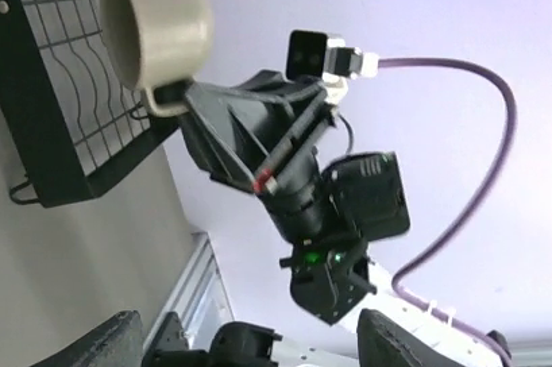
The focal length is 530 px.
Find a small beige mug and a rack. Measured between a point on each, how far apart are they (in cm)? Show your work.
Small beige mug: pixel (158, 16), depth ≈ 29.7 cm
Rack: pixel (100, 116), depth ≈ 58.3 cm
Offset in the image plane ≈ 11.3 cm
Depth offset = 58.3 − 29.7 = 28.6 cm
Straight-line distance = √(offset in the image plane² + depth offset²) = √(11.3² + 28.6²) = 30.8 cm
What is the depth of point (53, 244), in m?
0.49
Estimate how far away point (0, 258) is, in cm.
41.8
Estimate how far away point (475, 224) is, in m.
0.81
